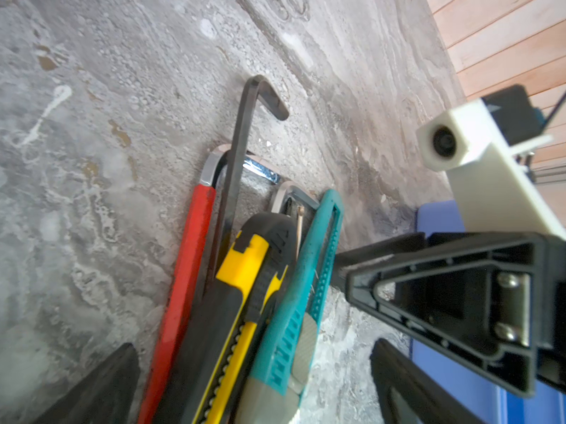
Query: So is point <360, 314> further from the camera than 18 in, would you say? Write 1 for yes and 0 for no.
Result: 0
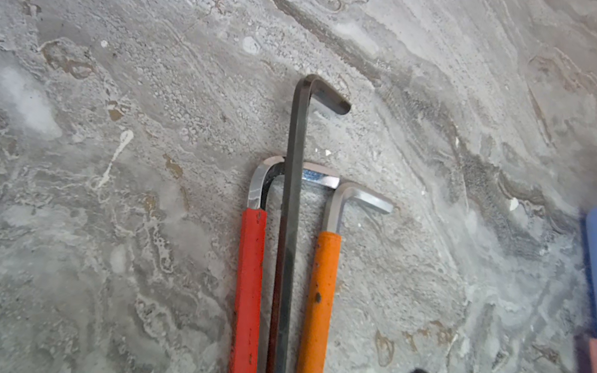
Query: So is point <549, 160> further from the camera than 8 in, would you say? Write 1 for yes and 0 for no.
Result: 1
